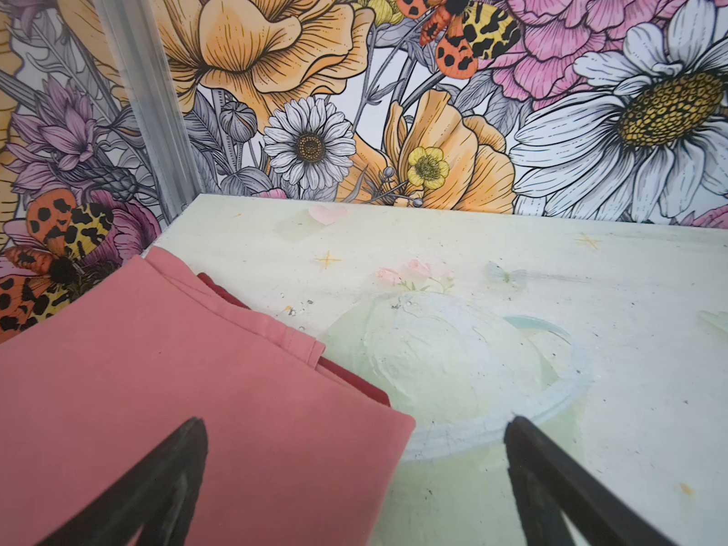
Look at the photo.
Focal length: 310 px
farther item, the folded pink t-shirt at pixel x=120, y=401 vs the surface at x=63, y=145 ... surface at x=63, y=145
